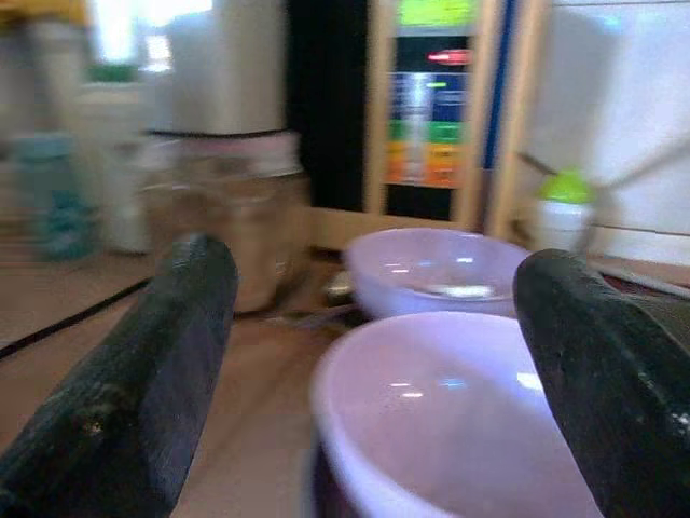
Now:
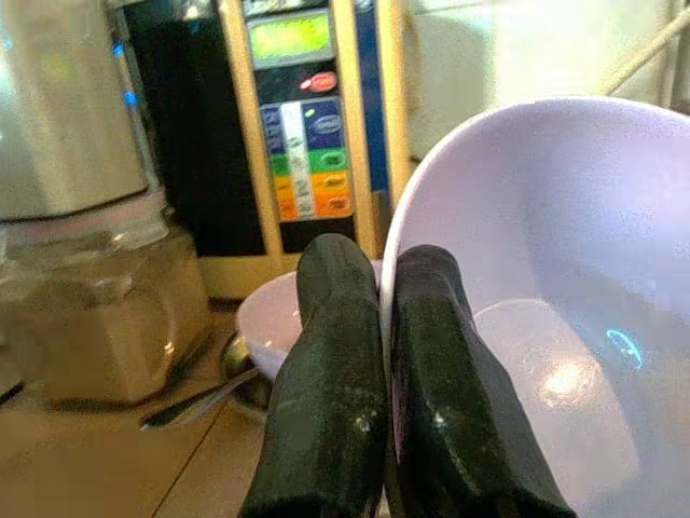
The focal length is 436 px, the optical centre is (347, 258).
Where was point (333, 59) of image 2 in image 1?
[471, 37]
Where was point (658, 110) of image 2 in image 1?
out of view
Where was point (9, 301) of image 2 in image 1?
[159, 203]
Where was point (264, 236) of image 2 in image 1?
[369, 194]
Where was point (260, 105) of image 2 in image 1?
[394, 71]
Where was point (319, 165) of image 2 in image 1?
[433, 136]
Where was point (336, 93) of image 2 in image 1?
[469, 70]
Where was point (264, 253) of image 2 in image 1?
[366, 209]
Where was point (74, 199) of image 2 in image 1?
[232, 124]
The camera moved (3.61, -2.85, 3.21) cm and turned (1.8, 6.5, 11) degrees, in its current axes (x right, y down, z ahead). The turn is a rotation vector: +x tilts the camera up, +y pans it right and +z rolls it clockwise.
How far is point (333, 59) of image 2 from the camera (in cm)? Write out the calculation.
Same point in image 1: (471, 37)
Lens distortion: small
Corrected for the turn = (471, 37) rotated by (-1.8, -6.5, -11) degrees = (377, 44)
Shift in x = 377 - 333 = 44 px
Pixels from centre = 377 - 347 = 30 px
Depth = (focal length * move right - pixels from centre * move ahead) / shift = (436 * 3.61 - 30 * 3.21) / 44 = (1573.96 - 96.3) / 44 = 1477.66 / 44 = 33.6 cm
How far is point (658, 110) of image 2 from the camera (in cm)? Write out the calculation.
Same point in image 1: out of view, so can't triangulate
Depth: about 11.9 cm
